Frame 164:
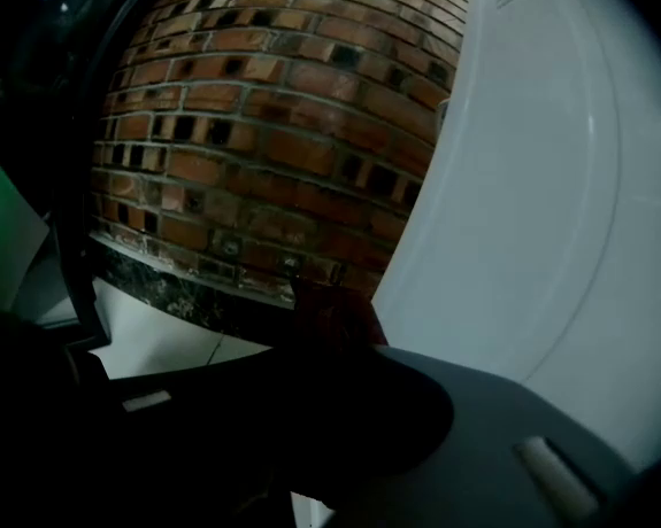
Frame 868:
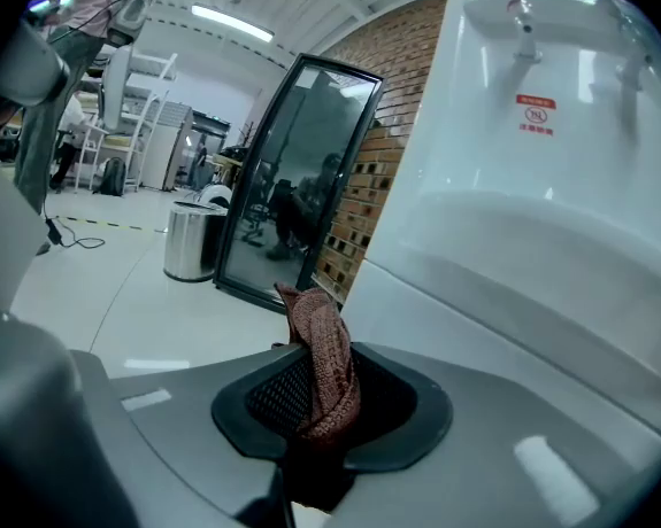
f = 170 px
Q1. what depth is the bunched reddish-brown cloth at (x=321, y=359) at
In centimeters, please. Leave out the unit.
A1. 8

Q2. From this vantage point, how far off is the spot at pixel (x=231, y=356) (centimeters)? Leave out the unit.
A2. 40

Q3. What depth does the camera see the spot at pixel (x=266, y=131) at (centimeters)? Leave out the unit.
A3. 51

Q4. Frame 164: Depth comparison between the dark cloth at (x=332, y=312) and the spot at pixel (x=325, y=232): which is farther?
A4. spot at pixel (x=325, y=232)

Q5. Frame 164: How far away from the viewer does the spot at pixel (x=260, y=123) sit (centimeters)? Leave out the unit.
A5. 21

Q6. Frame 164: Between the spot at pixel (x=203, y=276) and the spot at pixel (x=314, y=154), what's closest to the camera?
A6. spot at pixel (x=314, y=154)

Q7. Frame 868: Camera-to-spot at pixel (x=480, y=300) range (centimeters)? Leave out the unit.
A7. 7

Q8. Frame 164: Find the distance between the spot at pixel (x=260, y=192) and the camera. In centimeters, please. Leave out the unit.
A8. 25

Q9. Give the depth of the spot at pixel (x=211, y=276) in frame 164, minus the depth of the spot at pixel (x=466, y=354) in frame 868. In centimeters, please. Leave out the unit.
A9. 23

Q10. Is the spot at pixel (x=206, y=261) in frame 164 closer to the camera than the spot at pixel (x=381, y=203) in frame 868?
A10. yes

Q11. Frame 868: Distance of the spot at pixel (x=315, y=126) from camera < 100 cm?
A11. yes

